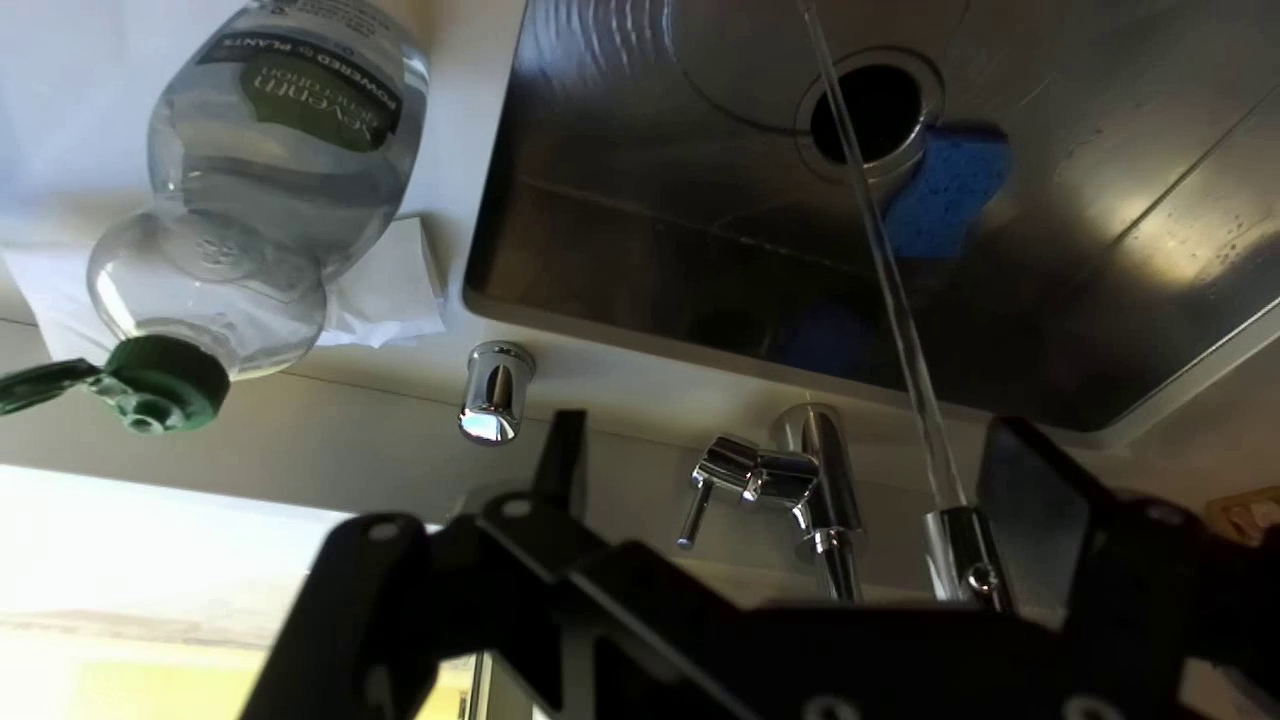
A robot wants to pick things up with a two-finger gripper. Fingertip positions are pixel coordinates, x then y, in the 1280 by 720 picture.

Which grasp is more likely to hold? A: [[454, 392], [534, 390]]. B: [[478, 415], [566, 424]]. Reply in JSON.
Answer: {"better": "A", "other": "slips"}

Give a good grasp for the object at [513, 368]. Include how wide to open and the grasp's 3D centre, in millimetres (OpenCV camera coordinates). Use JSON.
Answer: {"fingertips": [[447, 386], [540, 397]], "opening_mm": 62, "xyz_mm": [-103, 20, 500]}

